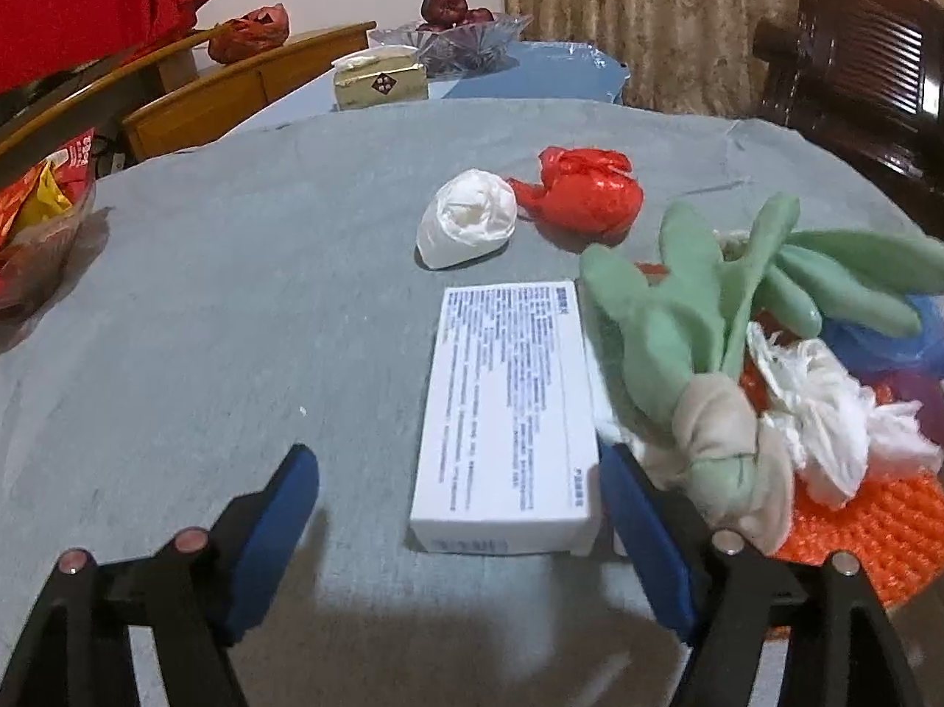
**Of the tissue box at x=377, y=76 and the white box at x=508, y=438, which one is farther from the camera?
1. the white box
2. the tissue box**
2

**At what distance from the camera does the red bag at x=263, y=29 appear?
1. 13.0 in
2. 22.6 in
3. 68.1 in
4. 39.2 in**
4

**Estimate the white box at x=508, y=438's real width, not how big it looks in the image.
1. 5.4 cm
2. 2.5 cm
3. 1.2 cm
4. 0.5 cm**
1

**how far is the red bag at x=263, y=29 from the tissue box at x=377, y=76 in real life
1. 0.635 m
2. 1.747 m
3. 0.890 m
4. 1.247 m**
3

